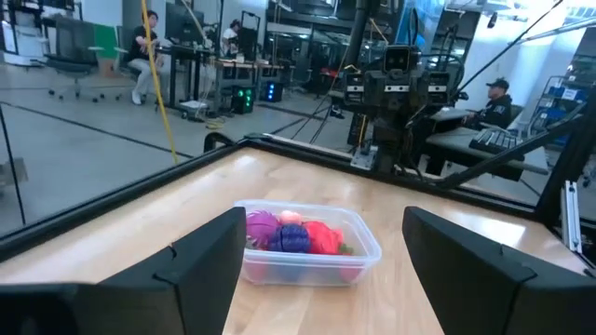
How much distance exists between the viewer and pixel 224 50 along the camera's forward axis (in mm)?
4103

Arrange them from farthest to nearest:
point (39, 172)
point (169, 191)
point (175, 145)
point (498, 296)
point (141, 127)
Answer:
point (141, 127), point (175, 145), point (39, 172), point (169, 191), point (498, 296)

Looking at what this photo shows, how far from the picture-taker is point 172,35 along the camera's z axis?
12.720 ft

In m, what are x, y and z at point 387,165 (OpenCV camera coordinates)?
(0.213, -0.013, 0.734)

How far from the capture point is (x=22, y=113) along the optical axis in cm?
313.6

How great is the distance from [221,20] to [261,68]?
808 mm

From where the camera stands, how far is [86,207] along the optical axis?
391 mm

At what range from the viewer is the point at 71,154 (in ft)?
8.08

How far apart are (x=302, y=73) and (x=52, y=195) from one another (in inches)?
137.96

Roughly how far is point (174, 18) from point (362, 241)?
14.209ft

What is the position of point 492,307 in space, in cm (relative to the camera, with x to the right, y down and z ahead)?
(4.2, 3.0, 6.5)

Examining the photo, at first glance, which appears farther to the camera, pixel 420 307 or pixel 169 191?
pixel 169 191

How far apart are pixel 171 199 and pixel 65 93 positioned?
4.69 metres

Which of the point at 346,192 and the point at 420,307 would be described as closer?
the point at 420,307

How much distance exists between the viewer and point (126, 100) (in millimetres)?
4299

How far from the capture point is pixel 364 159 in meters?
0.78

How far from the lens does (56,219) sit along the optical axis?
0.36 meters
